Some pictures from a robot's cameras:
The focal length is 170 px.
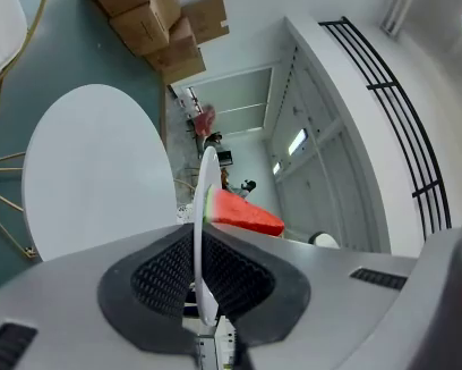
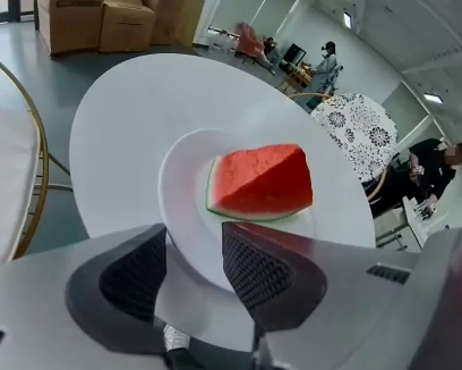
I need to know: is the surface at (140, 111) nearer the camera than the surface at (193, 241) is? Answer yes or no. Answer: no
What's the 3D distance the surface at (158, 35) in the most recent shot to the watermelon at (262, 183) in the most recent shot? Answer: 2.3 m
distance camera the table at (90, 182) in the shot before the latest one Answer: 0.2 m
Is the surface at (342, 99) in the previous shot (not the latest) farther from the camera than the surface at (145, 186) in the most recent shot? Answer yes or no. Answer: yes
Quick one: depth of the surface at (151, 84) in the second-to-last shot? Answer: 1.8 m
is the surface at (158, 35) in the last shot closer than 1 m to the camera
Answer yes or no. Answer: no
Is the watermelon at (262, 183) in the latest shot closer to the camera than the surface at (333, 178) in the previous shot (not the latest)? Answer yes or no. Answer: yes
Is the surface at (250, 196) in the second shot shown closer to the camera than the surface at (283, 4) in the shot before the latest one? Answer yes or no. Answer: yes
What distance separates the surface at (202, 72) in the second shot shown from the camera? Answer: 0.3 m
